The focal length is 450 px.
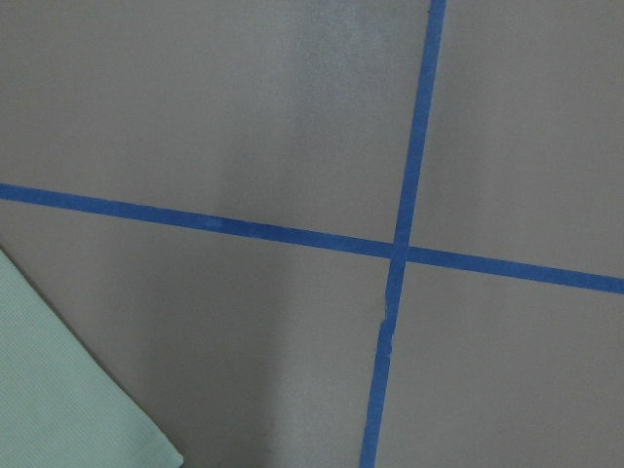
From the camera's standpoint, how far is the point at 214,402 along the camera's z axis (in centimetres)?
28.9

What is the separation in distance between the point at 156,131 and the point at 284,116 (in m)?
0.08

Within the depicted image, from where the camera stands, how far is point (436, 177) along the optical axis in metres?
0.29

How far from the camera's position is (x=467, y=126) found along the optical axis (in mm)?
291

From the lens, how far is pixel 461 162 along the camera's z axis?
29.1 cm

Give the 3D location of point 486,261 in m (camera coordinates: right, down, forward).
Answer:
(0.111, 0.019, 0.290)

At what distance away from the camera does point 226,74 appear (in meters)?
0.29

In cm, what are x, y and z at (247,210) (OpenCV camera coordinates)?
(-4.3, -1.4, 29.0)

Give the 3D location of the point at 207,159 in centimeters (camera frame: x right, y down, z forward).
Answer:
(-6.8, -4.7, 29.1)

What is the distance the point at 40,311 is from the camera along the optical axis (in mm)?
286

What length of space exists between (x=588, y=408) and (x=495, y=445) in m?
0.06

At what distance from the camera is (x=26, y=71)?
291 millimetres

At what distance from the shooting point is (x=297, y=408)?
0.29 metres

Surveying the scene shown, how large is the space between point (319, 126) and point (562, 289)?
0.19 meters

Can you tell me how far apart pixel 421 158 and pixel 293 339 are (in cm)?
14.3

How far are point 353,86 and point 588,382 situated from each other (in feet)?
0.80

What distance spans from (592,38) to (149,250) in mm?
318

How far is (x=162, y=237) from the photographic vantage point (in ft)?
0.95
